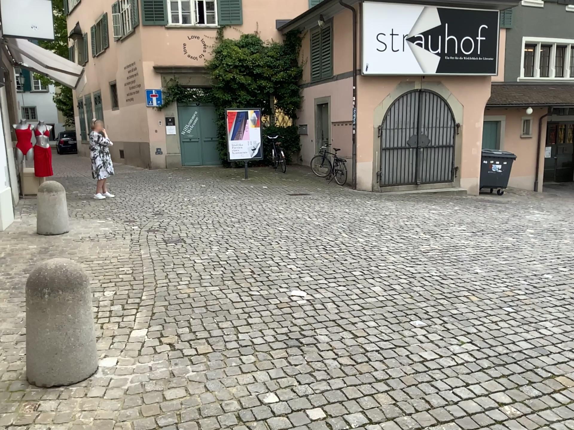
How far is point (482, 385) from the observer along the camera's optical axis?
9.27ft

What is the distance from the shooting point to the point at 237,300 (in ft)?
13.4

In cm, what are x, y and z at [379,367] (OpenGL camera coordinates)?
(61, -96, -300)

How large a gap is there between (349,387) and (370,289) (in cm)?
184

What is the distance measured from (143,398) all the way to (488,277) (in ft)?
12.3

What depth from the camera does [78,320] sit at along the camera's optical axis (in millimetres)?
2711

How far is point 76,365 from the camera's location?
2.71 m

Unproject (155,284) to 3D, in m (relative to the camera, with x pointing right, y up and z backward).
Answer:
(-1.19, -0.65, -4.44)

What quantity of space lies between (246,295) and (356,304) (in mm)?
962

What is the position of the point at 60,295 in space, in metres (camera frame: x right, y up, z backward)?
(-1.23, -0.45, -2.65)

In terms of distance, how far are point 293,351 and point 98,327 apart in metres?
1.45

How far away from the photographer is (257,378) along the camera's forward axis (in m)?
2.82

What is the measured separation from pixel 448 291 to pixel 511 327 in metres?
0.86

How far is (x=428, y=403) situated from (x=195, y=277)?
266cm

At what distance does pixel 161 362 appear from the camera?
9.78ft

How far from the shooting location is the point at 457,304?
416cm

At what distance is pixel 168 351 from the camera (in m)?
3.13

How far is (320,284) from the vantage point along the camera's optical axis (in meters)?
4.59
